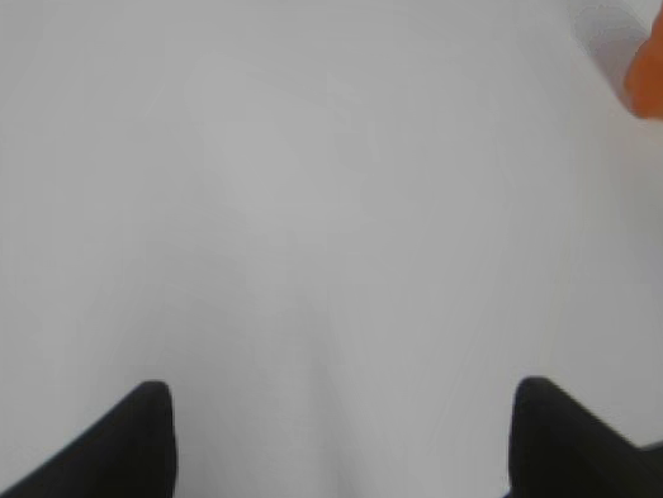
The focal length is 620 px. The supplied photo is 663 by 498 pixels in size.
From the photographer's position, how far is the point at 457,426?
32.4 cm

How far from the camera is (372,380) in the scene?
340 mm

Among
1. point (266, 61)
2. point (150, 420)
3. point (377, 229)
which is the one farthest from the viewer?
point (266, 61)

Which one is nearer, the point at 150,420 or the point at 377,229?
the point at 150,420

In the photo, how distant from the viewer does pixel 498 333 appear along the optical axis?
0.353m

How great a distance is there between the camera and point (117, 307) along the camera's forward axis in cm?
37.4

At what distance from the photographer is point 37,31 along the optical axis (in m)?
0.533

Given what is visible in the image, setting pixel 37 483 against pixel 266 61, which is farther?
pixel 266 61

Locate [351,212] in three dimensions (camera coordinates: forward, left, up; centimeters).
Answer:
(40.7, -1.3, 2.4)

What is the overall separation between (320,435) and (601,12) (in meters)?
0.418

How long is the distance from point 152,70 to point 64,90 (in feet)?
0.227

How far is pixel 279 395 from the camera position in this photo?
0.337 metres

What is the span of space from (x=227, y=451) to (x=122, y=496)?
23.9 cm

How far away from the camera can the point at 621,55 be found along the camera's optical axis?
0.487 meters

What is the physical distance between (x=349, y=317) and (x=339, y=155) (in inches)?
5.06

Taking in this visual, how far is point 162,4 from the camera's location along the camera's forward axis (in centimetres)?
54.7

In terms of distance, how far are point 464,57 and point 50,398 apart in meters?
0.378

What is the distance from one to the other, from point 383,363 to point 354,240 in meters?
0.085

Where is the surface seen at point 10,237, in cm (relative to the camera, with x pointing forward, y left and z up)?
(40.7, 20.8, 0.7)

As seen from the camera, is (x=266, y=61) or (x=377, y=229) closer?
(x=377, y=229)

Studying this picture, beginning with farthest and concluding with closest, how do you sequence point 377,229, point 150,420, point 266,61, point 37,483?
1. point 266,61
2. point 377,229
3. point 150,420
4. point 37,483

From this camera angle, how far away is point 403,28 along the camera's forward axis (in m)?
0.512

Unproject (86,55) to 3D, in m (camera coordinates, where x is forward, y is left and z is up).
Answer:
(0.512, 0.200, 0.159)
